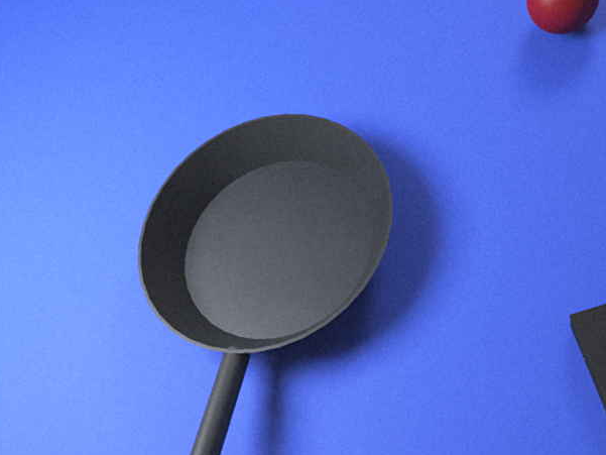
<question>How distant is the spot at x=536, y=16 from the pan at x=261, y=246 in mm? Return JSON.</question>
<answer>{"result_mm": 336}</answer>
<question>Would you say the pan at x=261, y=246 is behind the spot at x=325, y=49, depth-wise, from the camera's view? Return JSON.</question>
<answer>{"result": false}</answer>
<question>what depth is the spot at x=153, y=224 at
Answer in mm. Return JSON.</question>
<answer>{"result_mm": 689}</answer>
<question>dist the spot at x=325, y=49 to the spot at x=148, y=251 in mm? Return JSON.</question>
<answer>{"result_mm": 292}</answer>
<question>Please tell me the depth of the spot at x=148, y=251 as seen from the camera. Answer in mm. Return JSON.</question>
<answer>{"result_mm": 675}</answer>
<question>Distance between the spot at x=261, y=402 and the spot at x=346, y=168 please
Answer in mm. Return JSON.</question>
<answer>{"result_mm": 228}</answer>
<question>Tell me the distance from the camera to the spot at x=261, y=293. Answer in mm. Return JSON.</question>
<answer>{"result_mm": 655}</answer>
